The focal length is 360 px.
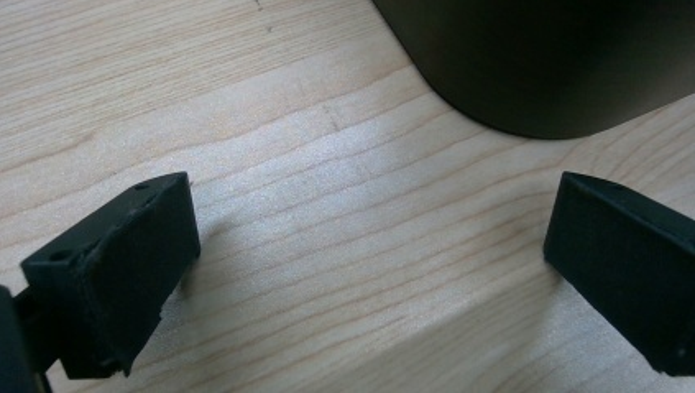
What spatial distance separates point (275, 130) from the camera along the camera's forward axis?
11.1 cm

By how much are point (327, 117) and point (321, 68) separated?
2.0cm

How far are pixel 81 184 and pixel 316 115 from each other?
2.82 inches

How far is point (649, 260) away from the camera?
61mm

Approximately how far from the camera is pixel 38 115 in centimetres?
11.0

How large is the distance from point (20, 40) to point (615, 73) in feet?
0.590

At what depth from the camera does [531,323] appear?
0.301 feet

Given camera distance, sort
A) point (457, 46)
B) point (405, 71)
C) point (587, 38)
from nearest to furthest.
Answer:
point (587, 38), point (457, 46), point (405, 71)

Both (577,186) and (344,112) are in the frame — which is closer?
(577,186)

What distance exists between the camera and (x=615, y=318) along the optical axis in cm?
6.9

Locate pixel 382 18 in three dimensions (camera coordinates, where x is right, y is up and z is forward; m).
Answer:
(0.013, 0.065, 0.129)

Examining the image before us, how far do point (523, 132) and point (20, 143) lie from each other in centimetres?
15.2

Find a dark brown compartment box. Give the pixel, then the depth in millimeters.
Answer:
[533,64], 85 millimeters

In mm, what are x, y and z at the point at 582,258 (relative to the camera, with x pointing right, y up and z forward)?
(50, -13, 76)

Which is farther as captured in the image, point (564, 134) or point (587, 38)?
point (564, 134)

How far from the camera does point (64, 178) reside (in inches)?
4.06

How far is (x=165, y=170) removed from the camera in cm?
10.5

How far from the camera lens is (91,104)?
4.43 inches
